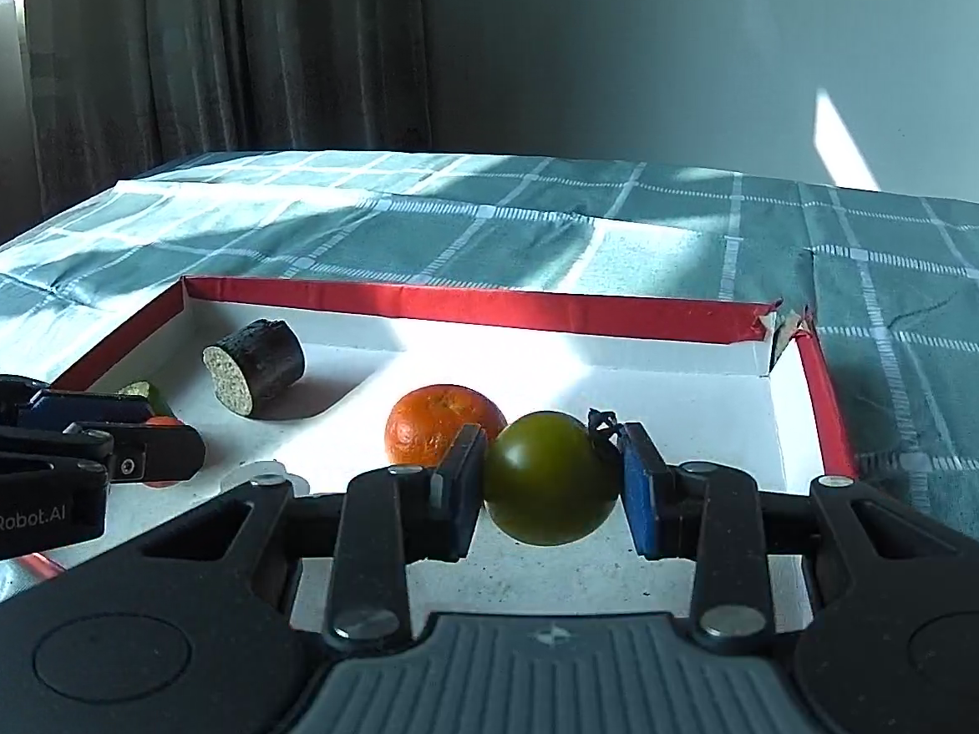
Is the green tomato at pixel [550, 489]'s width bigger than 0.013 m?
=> Yes.
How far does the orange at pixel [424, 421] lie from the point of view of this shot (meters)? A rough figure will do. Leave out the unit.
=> 0.20
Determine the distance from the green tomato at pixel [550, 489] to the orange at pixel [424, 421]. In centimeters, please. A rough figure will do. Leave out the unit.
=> 9
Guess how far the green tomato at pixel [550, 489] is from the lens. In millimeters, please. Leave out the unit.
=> 124
